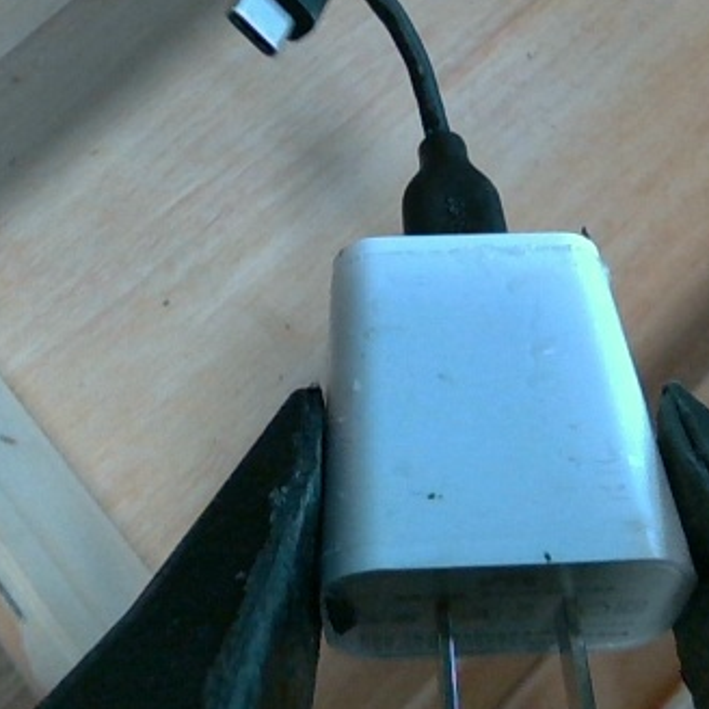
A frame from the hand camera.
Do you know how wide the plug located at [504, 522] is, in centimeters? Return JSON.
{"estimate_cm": 3.3}
